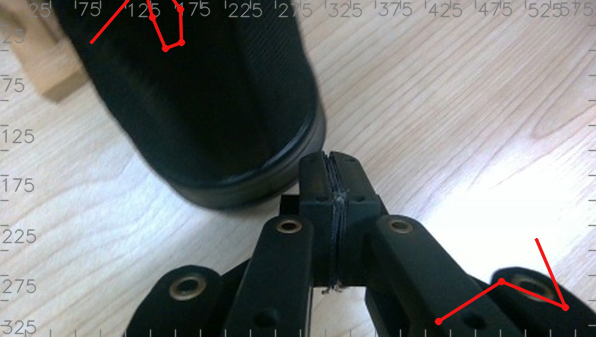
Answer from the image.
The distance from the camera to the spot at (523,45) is 16 centimeters.
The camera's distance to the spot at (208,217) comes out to 14 centimeters.
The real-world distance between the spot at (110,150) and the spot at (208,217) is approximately 6 centimeters.
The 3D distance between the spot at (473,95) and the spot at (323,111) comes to 8 centimeters.
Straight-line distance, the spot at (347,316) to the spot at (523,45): 17 centimeters.
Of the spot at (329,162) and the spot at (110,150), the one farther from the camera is the spot at (110,150).
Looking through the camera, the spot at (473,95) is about 15 centimeters away.
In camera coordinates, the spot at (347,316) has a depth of 13 centimeters.
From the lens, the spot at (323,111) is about 15 centimeters away.
